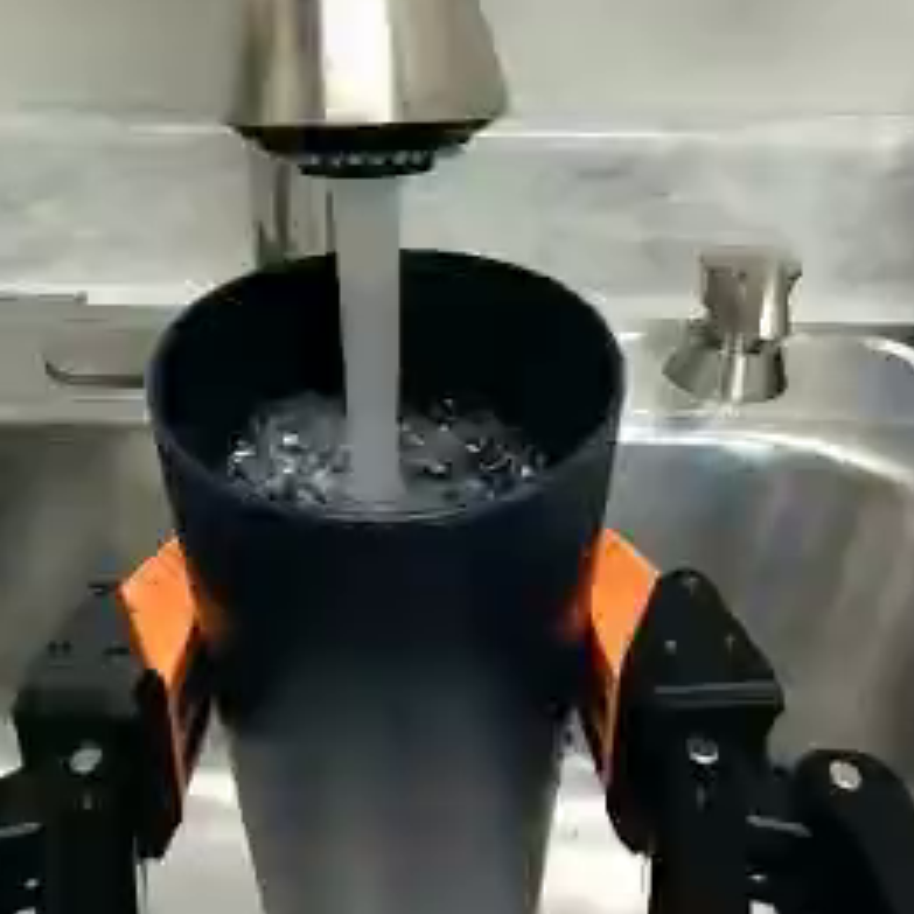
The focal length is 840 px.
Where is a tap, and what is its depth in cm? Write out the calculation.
Position in the image: (723, 358)
Opposite edges: (723, 399), (742, 246)
Apparent size = sqrt((742 - 723)**2 + (399 - 246)**2) = 154 px
Actual size ~ 6.8 cm
Distance = focal length * actual size / apparent size = 840 * 6.8 / 154 = 37.1 cm
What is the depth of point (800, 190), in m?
0.428
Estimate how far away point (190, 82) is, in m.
0.447
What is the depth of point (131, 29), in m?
0.435
